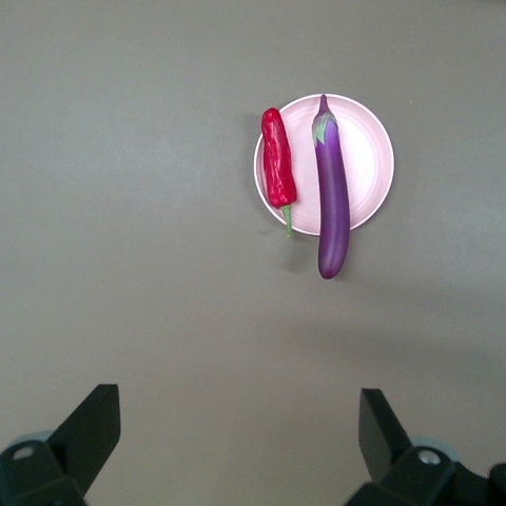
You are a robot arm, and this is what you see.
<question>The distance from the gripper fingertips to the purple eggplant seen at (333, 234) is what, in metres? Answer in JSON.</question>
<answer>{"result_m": 0.410}</answer>
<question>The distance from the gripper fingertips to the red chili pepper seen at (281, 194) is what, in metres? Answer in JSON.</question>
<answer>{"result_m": 0.429}</answer>
